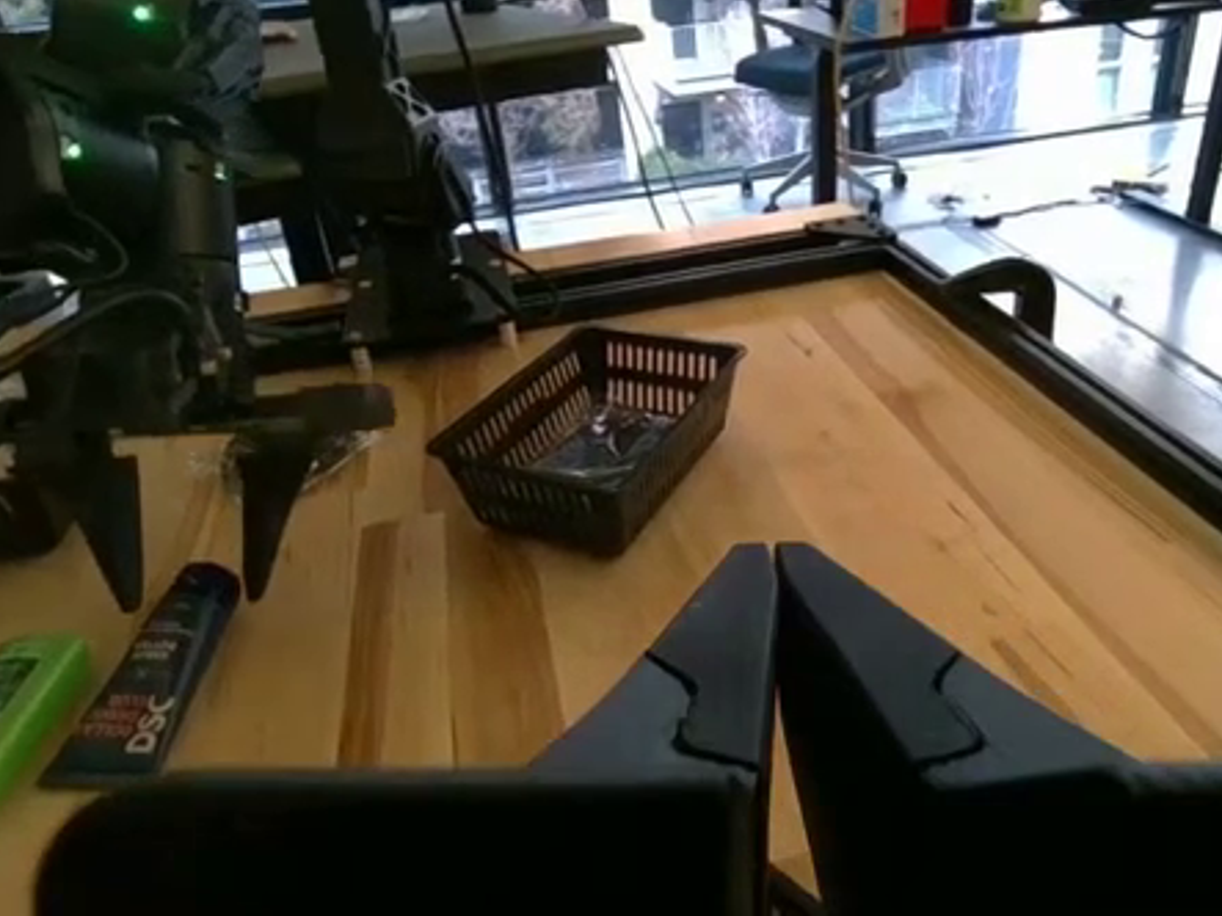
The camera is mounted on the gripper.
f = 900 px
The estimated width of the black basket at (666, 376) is 6.5 inches.
